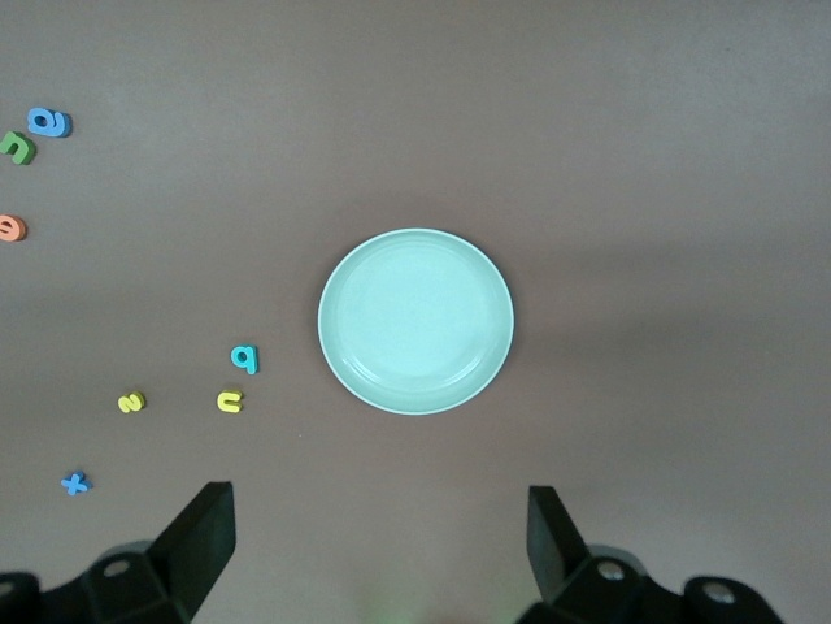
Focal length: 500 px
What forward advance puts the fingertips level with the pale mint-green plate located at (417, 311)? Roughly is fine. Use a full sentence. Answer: The along-axis distance from the fingertips to the pale mint-green plate located at (417, 311) works out to 37cm.
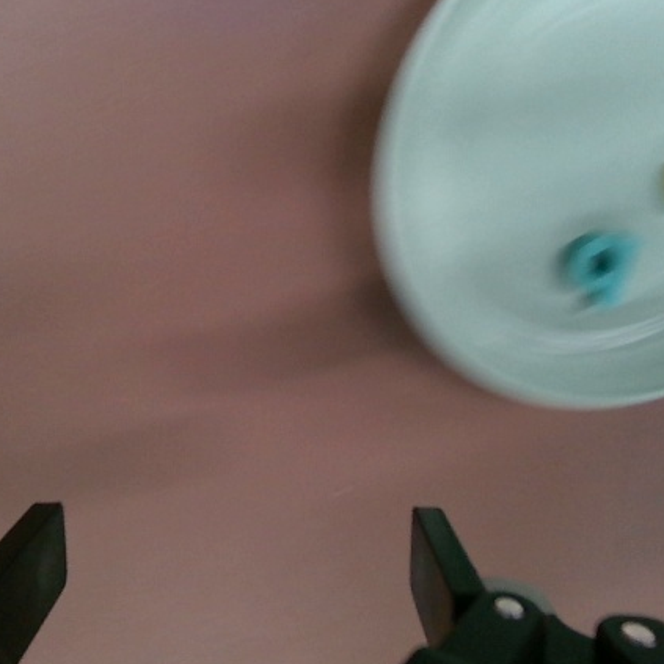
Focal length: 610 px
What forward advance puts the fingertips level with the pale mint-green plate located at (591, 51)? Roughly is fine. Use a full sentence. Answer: The along-axis distance from the fingertips to the pale mint-green plate located at (591, 51) works out to 7cm.
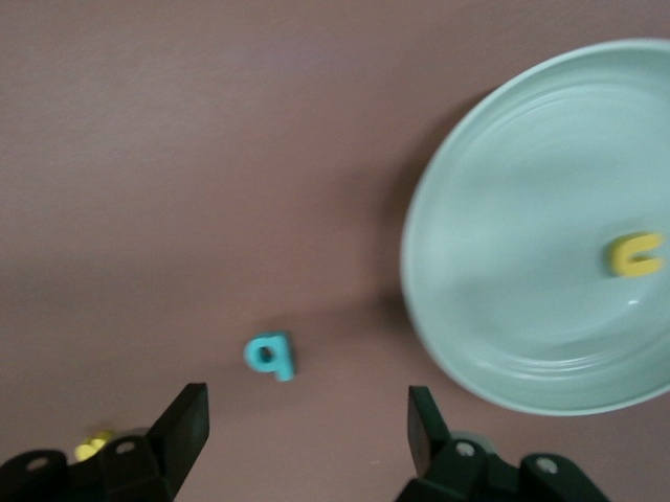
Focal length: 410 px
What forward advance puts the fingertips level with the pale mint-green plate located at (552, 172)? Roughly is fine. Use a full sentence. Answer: The along-axis distance from the fingertips to the pale mint-green plate located at (552, 172) works out to 6cm.
